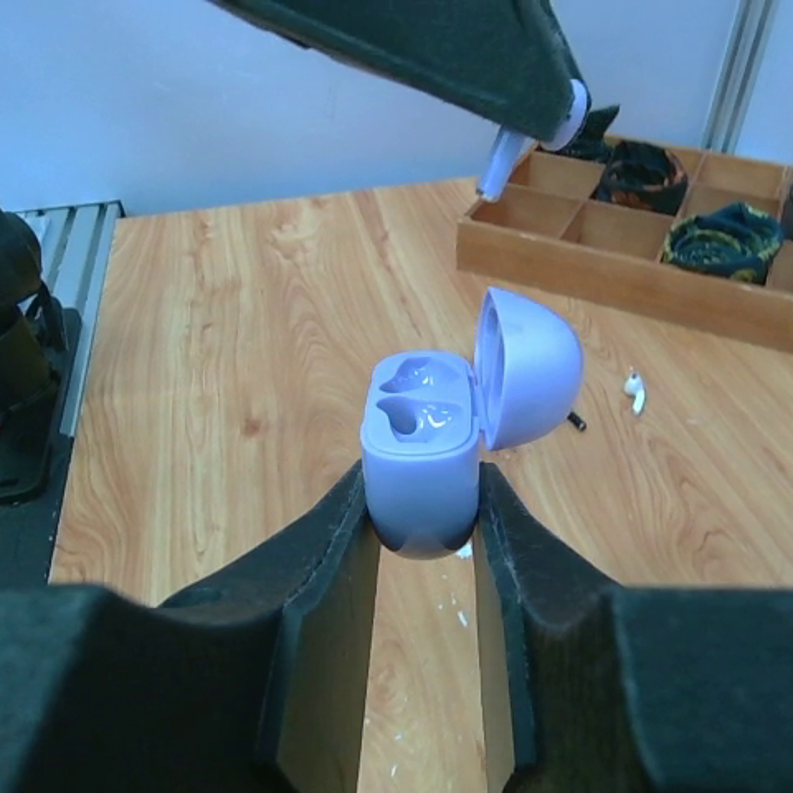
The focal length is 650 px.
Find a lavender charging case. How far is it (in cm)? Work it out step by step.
Position in the image: (433, 403)
Edges: (370, 517), (540, 306)
Apparent size = √((540 − 370)² + (517 − 306)²) = 271 px
Actual size ≈ 4.7 cm
Distance from the camera = focal length × actual size / apparent size = 650 × 4.7 / 271 = 11.3 cm
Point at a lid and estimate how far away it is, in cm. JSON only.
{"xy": [529, 351], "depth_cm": 10.4}
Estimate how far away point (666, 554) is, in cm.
36.6
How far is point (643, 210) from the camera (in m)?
0.573
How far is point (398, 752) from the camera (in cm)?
28.7
